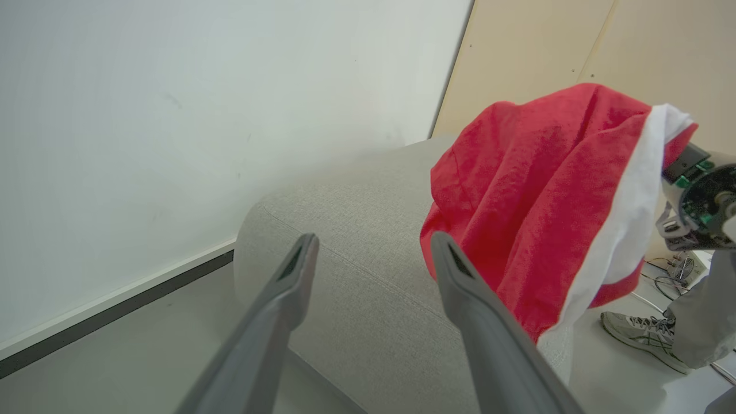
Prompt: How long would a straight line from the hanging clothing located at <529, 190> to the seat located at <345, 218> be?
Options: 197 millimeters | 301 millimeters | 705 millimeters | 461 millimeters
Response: 301 millimeters

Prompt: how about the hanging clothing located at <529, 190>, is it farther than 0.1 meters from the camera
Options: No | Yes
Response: Yes

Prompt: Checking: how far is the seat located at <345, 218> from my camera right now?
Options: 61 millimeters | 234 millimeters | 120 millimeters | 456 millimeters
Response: 456 millimeters

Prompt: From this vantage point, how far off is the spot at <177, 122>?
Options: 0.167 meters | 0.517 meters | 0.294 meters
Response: 0.517 meters

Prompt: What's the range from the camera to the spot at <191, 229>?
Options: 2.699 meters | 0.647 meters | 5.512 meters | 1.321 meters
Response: 0.647 meters

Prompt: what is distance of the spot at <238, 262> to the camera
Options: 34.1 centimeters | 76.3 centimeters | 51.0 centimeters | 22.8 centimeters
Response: 51.0 centimeters

